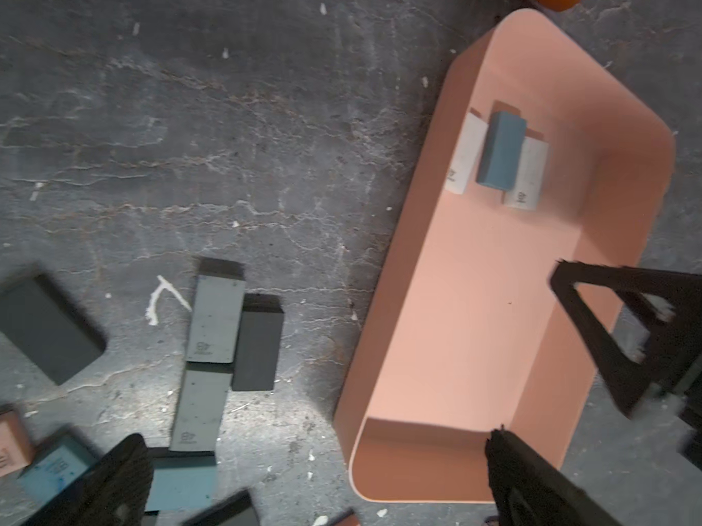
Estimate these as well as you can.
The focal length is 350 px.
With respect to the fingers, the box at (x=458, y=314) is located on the right.
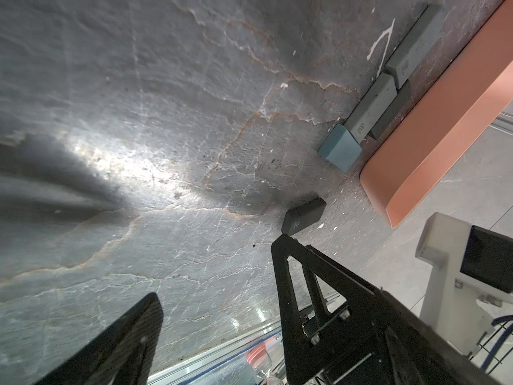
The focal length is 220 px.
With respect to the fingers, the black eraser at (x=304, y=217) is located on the right.
